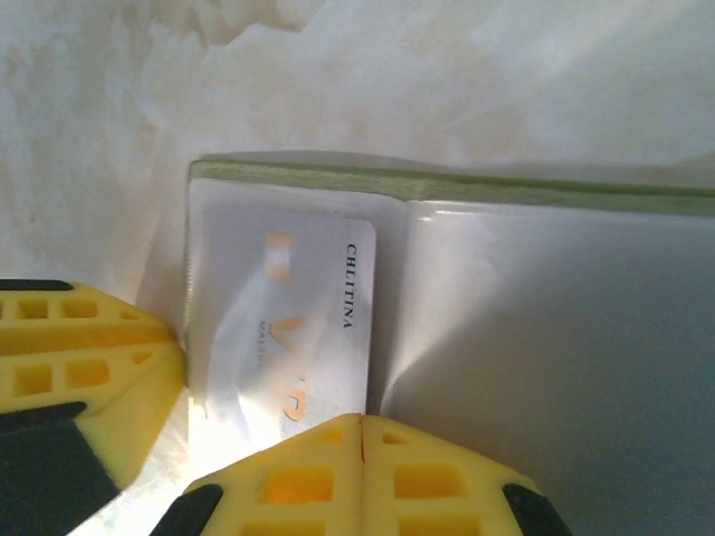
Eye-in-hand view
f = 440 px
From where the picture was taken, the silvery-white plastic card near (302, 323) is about 0.10 m away.
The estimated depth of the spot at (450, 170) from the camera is 0.09 m.
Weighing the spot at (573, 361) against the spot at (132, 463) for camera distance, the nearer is the spot at (573, 361).
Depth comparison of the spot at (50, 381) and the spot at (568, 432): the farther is the spot at (50, 381).
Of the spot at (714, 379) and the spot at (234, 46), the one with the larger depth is the spot at (234, 46).
